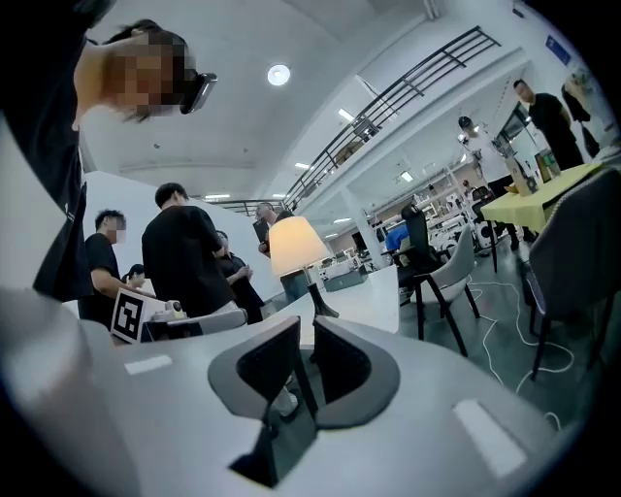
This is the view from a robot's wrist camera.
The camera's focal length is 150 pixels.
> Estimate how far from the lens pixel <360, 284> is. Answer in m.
approximately 0.740 meters
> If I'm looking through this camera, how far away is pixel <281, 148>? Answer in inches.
approximately 177.9 inches
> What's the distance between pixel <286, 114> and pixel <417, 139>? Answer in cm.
approximately 364.8 centimeters
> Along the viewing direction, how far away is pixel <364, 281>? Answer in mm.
approximately 762 millimeters
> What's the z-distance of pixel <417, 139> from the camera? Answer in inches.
approximately 91.0 inches
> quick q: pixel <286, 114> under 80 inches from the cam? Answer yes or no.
no
